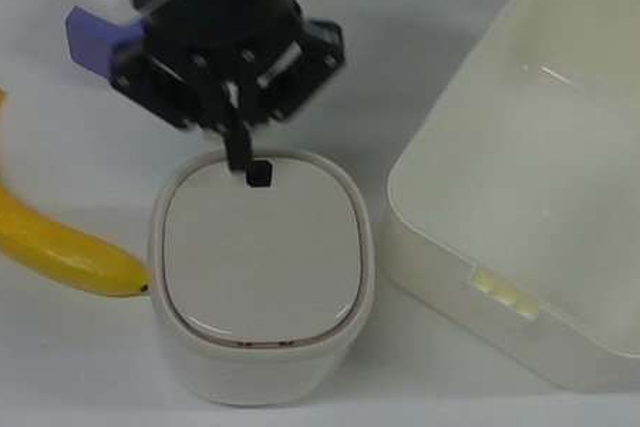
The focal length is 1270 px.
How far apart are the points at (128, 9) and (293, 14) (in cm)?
13.8
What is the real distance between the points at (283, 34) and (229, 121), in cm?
7.5
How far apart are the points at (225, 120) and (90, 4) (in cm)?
16.9
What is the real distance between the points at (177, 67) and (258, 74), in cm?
4.3
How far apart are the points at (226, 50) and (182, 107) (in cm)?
5.1
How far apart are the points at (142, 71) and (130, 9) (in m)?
0.131
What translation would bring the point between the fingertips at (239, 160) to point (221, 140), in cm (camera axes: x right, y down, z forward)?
-1.1, -1.2, -2.3
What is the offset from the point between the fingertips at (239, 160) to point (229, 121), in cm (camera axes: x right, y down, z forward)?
-0.6, -2.2, -3.7
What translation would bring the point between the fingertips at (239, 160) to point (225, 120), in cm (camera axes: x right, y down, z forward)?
-0.8, -2.2, -4.4
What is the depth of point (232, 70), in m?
0.668
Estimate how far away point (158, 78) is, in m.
0.688
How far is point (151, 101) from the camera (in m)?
0.685
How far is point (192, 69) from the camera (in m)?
0.655
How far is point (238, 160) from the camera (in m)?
0.734
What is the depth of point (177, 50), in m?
0.657
